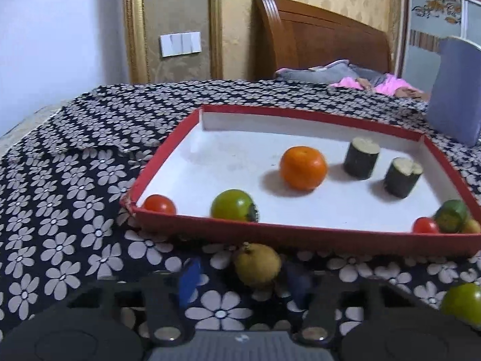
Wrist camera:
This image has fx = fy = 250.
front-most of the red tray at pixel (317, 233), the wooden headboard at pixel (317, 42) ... The red tray
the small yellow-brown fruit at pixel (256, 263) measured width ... 2.6 cm
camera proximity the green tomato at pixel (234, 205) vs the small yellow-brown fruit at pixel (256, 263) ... The small yellow-brown fruit
